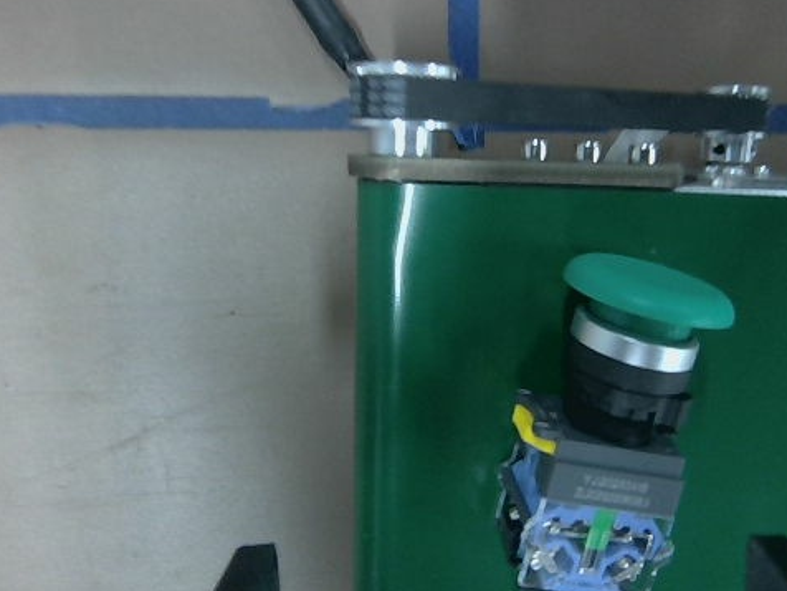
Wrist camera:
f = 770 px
Input: Shift needed to aim at the green button, excluding any forward motion?
Output: right by 0.035 m, up by 0.051 m
Input: Depth estimate for the green button, please.
Output: 0.180 m
